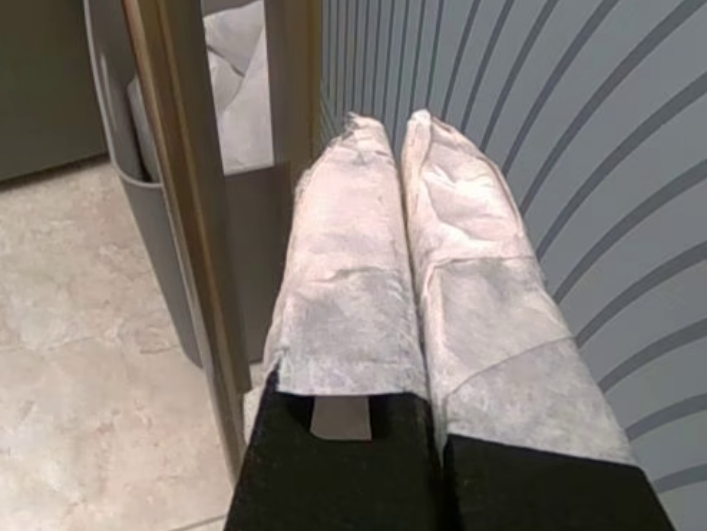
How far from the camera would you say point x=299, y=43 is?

Roughly 0.413 meters.

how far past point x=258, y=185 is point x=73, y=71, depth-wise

0.214 meters behind.

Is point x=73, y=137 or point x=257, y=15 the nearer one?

Point x=257, y=15, I think.

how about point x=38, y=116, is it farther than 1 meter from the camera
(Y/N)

N

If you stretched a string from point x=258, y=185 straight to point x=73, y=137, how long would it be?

Looks like 0.356 meters.

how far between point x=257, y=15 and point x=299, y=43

0.346 meters

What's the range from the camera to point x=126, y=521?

Around 0.754 meters.

